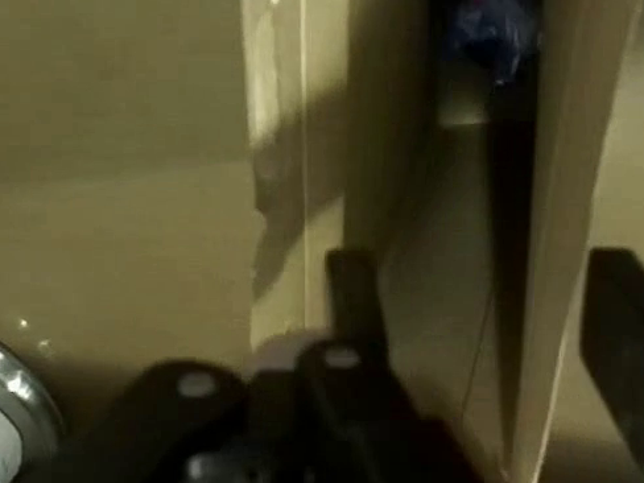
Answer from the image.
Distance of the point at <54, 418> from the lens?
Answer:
58.8 centimeters
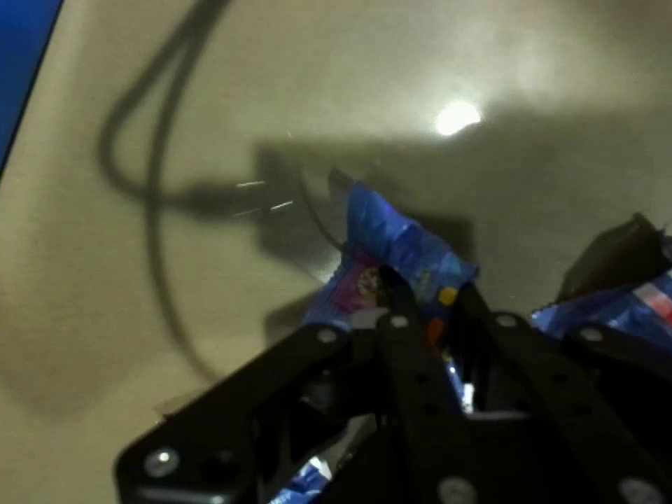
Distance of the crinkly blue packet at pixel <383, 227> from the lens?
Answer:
16.4 centimeters
